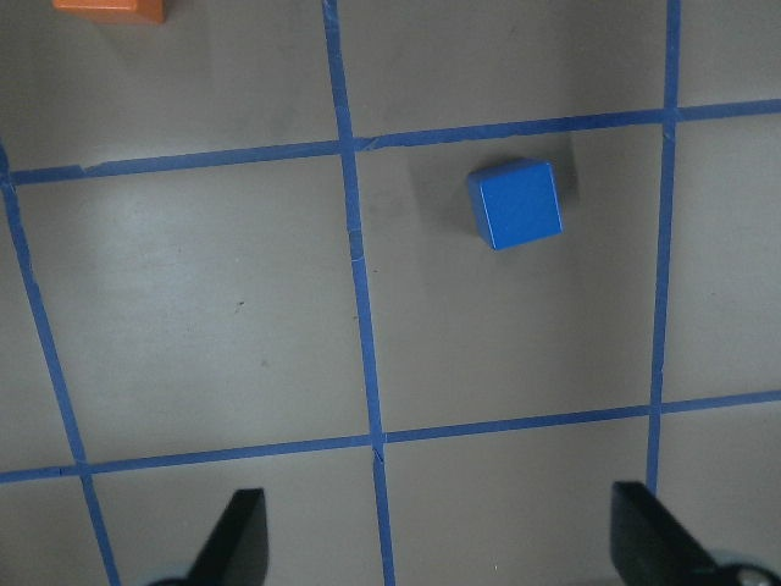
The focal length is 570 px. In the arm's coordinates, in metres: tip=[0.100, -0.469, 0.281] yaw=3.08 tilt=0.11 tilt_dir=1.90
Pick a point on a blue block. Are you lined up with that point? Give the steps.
Blue block: at (514, 194)
Going straight down, the gripper lands at: (392, 288)
Offset right in the picture ~ 0.080 m
Offset up in the picture ~ 0.071 m
Picture right, in the arm's axes = (cos(yaw), sin(yaw)) = (cos(3.08), sin(3.08)) = (-0.998, 0.062)
Picture up, in the arm's axes = (-sin(yaw), cos(yaw)) = (-0.062, -0.998)
Move = offset right * picture right + offset up * picture up = 0.080 * (-0.998, 0.062) + 0.071 * (-0.062, -0.998) = (-0.084, -0.066) m
Target = tip + move = (0.100, -0.469) + (-0.084, -0.066) = (0.016, -0.535) m
Length of the move = sqrt((-0.084)**2 + (-0.066)**2) = 0.107 m
Lined up (within 0.02 m)? 0.107 >= 0.02, so no
